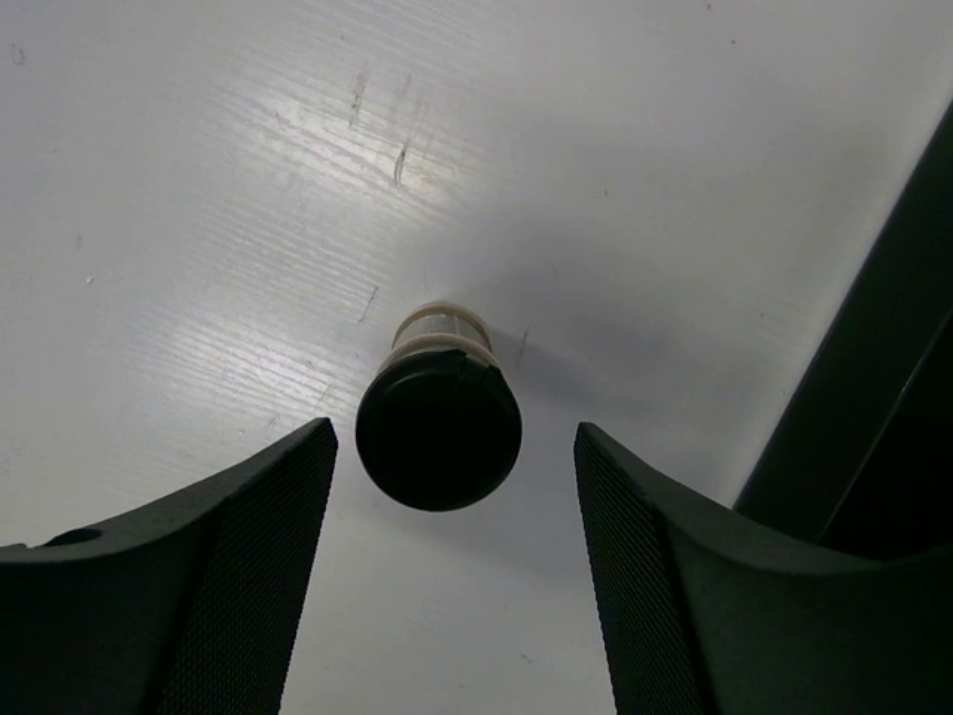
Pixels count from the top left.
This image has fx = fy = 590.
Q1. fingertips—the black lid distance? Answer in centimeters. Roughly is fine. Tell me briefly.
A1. The black lid is located 1 cm from the end effector's fingertips.

